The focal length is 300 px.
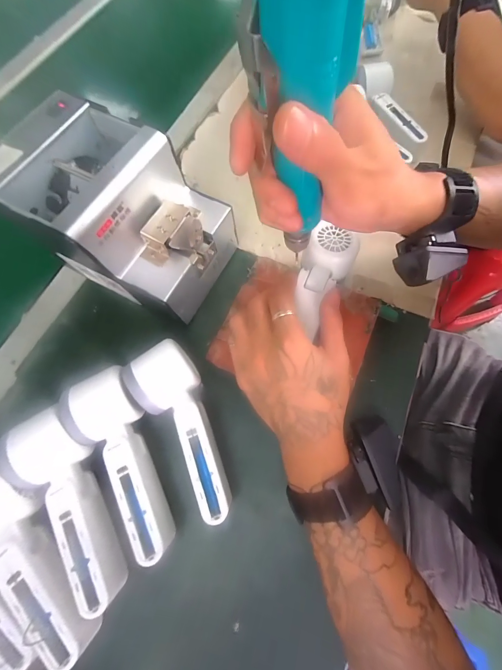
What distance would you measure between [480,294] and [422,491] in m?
0.700

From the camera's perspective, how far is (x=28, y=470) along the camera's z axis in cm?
28.6

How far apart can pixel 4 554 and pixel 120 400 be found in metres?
0.135

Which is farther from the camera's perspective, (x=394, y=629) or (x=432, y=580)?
(x=432, y=580)

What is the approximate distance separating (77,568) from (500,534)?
0.421 meters

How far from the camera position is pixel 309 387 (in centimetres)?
23.5

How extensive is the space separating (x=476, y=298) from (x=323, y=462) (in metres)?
0.864

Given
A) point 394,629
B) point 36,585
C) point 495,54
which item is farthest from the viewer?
point 495,54

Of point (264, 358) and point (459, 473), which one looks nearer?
point (264, 358)

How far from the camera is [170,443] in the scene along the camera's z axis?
0.346 metres

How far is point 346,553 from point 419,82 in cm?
70.3

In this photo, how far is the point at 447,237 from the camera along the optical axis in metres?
0.230

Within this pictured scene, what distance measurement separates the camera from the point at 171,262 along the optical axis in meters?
0.293

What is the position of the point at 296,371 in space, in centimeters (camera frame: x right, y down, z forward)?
(3.9, 2.5, 23.3)

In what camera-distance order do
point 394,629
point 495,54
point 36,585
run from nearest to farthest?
point 394,629
point 36,585
point 495,54

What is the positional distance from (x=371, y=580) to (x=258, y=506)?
12.0cm

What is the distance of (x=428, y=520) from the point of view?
14.47 inches

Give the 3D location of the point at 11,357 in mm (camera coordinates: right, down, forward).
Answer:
(-262, 18, 370)

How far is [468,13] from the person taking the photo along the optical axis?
30.8 centimetres

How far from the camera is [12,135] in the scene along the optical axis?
0.258 m

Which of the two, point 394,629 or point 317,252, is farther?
point 317,252

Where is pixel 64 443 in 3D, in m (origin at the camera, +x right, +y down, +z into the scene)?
(-0.158, 0.090, 0.291)

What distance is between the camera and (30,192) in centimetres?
27.0
